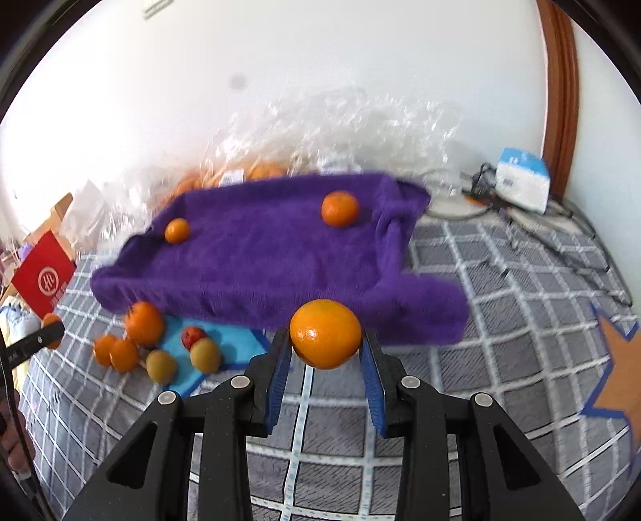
(1) How far away from the viewer does the spot at <216, 200> sit?
Solution: 340 mm
(2) depth from camera for the spot at <189, 403>
Solution: 67 mm
(3) I'd like the distance from the camera to the spot at <457, 85>.
Solution: 298 mm
